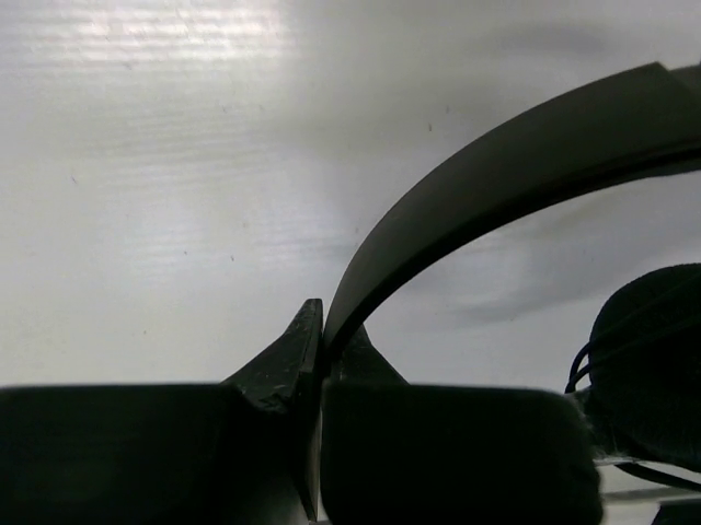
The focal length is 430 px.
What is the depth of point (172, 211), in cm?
20.5
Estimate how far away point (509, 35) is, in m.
0.175
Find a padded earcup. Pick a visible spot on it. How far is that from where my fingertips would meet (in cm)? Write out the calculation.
Where the fingertips would meet: pixel (333, 314), depth: about 14.9 cm
Padded earcup: pixel (646, 388), depth: about 14.7 cm
Forward = object depth - fingertip depth = 14.7 - 14.9 = -0.2 cm
Right of the fingertips: about 10.8 cm
Down from the fingertips: about 2.6 cm
Straight-line distance = sqrt(forward^2 + right^2 + down^2) = sqrt((-0.2)^2 + 10.8^2 + 2.6^2) = 11.1 cm
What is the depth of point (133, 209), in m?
0.203
